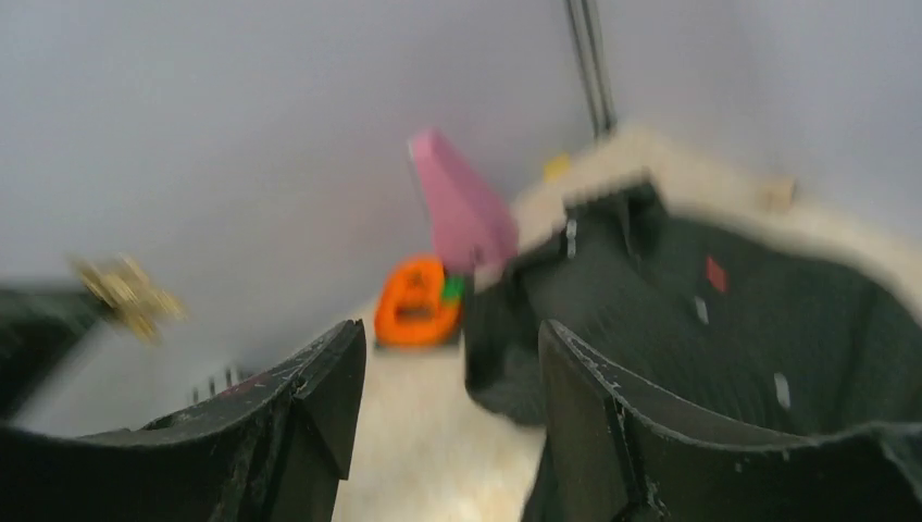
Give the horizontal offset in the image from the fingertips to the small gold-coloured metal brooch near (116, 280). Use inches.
5.4 inches to the left
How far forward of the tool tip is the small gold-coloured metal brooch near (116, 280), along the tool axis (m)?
0.037 metres
